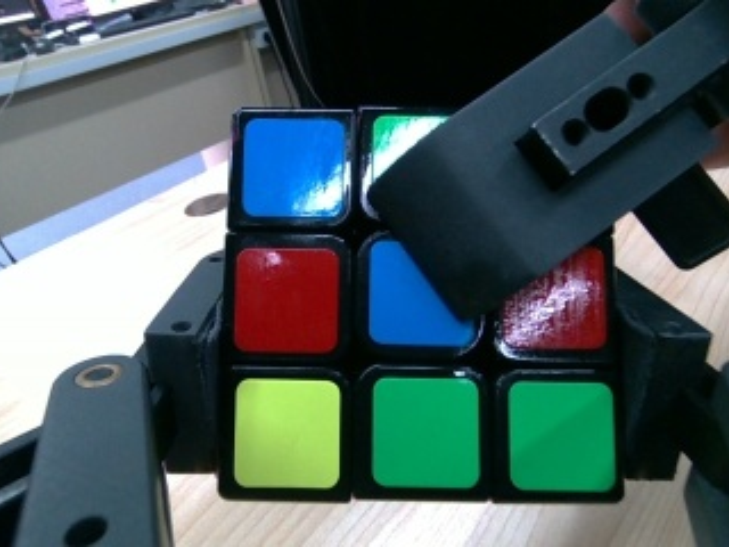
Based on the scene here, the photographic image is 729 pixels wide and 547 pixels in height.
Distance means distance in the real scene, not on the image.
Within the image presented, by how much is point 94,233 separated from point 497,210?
1.538 ft

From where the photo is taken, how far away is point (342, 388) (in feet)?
0.244

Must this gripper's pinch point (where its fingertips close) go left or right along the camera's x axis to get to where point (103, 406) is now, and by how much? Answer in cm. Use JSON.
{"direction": "left", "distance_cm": 4.0}

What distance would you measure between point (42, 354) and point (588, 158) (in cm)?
34.3

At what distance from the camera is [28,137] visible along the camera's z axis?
132.6 cm

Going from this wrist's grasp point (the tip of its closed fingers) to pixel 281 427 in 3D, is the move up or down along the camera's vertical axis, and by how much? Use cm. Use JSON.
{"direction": "down", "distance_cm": 2.1}

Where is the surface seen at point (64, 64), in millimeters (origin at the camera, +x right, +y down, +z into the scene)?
(-836, -582, 1343)

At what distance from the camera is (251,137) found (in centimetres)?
7.6

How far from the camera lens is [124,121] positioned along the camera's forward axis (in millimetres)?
1516

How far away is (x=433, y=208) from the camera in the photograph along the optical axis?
0.269 feet

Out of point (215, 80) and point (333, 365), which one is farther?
point (215, 80)

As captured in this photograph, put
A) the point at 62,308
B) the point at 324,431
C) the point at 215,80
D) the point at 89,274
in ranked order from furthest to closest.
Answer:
the point at 215,80, the point at 89,274, the point at 62,308, the point at 324,431

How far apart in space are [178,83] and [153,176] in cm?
32.2

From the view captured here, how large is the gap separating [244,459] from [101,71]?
5.489 ft

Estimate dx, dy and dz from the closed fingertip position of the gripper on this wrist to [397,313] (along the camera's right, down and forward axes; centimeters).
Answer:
(-0.1, 0.4, -3.6)

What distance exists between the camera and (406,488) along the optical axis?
0.240 feet

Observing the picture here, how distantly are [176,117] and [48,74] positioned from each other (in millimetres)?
399

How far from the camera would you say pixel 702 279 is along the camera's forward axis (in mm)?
274

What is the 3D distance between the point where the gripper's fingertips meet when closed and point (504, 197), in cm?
3.8

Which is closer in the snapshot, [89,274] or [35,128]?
[89,274]

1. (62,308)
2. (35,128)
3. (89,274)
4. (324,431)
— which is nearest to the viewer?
(324,431)

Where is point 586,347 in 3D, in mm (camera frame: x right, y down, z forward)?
(33, 11, 75)

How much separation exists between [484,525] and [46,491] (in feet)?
0.547

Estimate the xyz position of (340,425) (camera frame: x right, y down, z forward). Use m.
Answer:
(-0.004, 0.023, 0.073)

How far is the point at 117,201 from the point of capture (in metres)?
1.562

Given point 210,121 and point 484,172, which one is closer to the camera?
point 484,172

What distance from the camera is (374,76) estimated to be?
139.8 centimetres
